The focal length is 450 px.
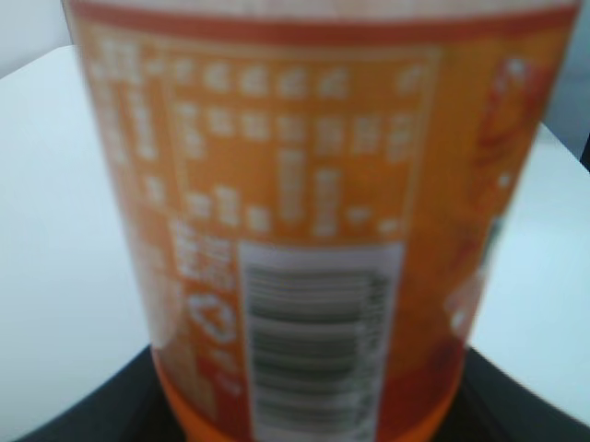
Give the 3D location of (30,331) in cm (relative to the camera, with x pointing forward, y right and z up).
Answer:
(21.3, -12.3, -5.8)

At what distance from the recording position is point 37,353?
0.202 metres

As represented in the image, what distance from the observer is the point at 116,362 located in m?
0.199

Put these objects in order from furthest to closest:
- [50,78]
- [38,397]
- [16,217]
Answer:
[50,78] > [16,217] > [38,397]

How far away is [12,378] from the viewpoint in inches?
7.56

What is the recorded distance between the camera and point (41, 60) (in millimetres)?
516

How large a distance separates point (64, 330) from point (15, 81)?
359mm

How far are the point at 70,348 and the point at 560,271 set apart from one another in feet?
0.809

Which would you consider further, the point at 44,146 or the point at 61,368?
the point at 44,146

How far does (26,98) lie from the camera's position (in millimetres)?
432

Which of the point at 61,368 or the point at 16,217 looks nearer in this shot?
the point at 61,368

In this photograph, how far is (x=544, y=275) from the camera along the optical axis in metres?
0.240

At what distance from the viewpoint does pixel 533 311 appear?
0.219 m

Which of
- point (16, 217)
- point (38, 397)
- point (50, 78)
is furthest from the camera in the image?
point (50, 78)

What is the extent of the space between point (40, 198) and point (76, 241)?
2.35 inches

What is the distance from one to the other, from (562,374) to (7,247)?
28.8 cm

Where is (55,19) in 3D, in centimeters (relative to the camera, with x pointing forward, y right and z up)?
(56.0, -29.3, 22.8)

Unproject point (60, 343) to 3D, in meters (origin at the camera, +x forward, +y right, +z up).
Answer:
(0.207, -0.106, -0.062)

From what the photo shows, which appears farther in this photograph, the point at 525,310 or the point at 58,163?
the point at 58,163

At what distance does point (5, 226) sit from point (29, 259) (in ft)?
0.129

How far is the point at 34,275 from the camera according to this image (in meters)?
0.243

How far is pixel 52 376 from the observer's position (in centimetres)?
19.4

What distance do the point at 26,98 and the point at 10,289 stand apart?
0.265 m
